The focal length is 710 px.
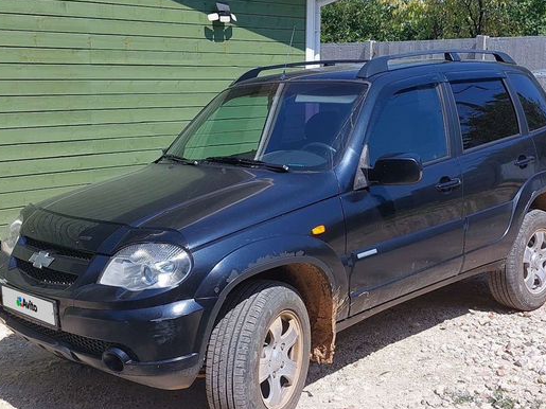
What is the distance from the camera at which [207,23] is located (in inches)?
295

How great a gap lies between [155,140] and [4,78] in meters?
1.64

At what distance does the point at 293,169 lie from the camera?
410cm

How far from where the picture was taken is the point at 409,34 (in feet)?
72.6

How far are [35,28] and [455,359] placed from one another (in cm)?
451

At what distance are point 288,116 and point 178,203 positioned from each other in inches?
44.1

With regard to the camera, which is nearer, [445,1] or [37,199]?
[37,199]

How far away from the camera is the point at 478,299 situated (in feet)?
19.4

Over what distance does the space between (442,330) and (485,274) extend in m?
0.68

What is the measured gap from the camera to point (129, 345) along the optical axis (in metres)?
3.36

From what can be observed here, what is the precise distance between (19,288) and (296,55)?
17.4ft

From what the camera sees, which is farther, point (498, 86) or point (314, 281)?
point (498, 86)

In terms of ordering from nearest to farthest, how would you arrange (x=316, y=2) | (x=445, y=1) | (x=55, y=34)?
(x=55, y=34) < (x=316, y=2) < (x=445, y=1)

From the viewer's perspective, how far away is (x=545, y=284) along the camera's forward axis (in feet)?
18.6

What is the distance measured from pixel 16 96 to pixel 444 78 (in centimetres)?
374

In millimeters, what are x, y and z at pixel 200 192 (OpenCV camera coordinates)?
(-395, -67, 3892)

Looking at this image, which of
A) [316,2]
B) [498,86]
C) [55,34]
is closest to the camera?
[498,86]

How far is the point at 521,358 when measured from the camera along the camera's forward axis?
4662 millimetres

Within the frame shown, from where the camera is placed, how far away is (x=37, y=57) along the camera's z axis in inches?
250

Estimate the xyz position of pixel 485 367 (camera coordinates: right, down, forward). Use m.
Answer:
(1.37, 1.05, 4.58)

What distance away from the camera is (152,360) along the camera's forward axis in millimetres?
3355

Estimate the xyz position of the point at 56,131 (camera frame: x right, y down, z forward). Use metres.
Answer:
(-2.00, -0.67, 6.57)

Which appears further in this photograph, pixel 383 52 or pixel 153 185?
pixel 383 52
